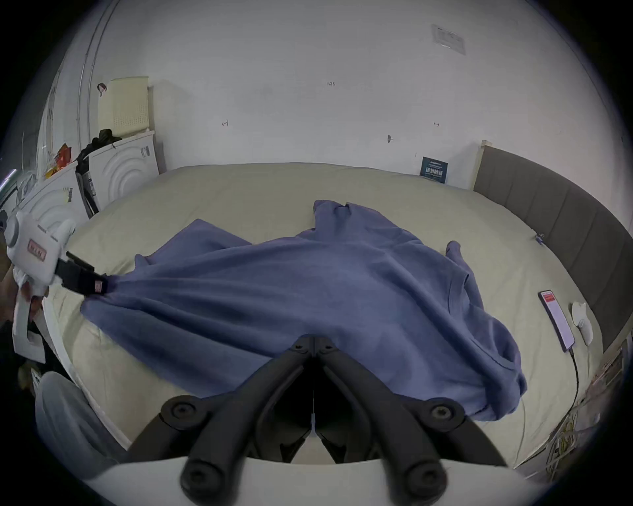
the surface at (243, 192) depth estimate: 50.7 cm
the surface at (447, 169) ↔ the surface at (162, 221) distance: 135.3 cm
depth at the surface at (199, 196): 49.7 cm
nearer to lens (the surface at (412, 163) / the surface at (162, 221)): the surface at (162, 221)
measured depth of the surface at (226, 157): 101.6 cm
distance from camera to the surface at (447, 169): 87.5 cm
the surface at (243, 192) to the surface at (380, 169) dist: 74.1 cm
